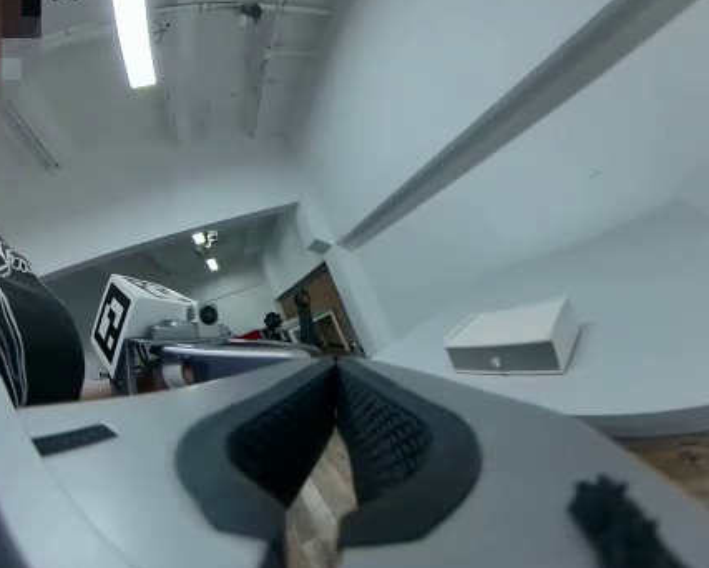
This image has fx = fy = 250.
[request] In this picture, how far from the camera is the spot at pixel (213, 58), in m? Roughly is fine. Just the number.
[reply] 1.4
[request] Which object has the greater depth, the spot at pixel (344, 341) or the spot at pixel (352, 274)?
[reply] spot at pixel (344, 341)
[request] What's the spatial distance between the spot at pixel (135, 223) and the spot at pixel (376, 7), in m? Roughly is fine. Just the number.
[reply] 2.8
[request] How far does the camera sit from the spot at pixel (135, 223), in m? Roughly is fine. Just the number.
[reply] 1.9
